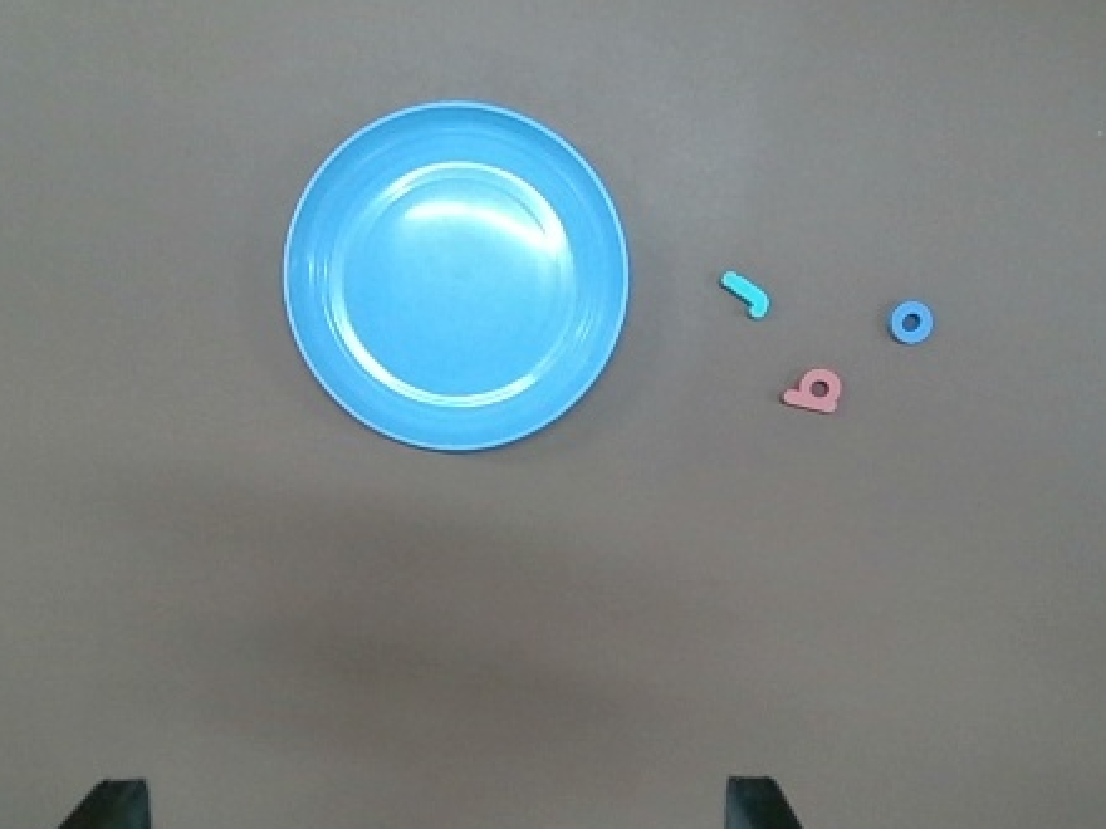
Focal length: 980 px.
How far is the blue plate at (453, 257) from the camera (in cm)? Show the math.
True span ≈ 19.8 cm
Edge pixels: (456, 101), (456, 448)
Span in pixels = 448 - 101 = 347 px
Distance = focal length × true span / span in pixels = 980 × 19.8 / 347 = 55.9 cm
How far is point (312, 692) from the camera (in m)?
0.612
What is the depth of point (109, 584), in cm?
60.3
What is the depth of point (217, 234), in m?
0.576
